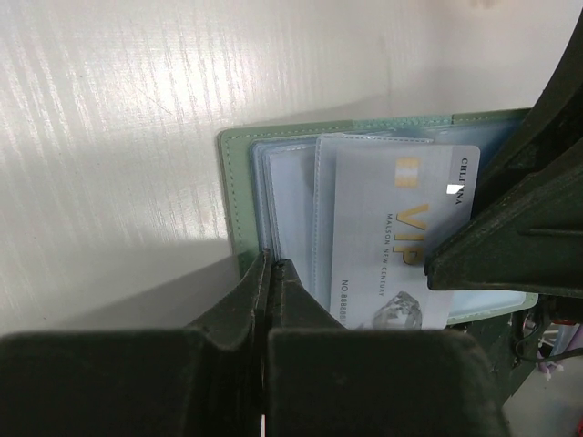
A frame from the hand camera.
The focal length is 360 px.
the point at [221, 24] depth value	134 mm
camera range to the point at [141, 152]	122 mm
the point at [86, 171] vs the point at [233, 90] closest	The point at [86, 171]
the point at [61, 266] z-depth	111 mm
